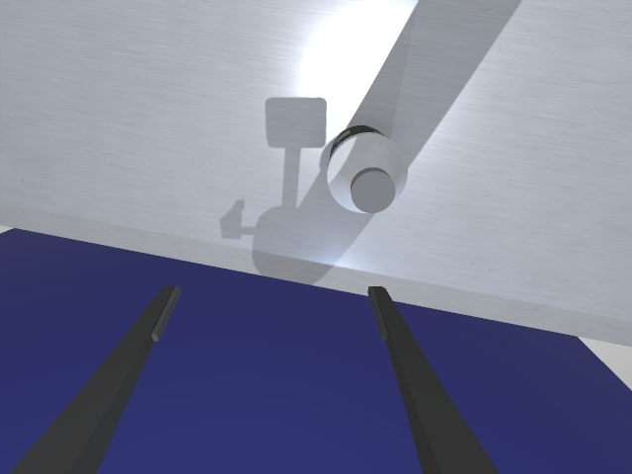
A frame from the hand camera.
The camera's distance to the bottle @ [369, 181] comes out to 196 mm.
Pixel [489, 393] sits deeper in the scene than pixel [239, 87], by 380 mm.
The camera depth at pixel [619, 364] is 1453 mm.
The bottle @ [369, 181] and pixel [619, 364] are 1996 mm apart.
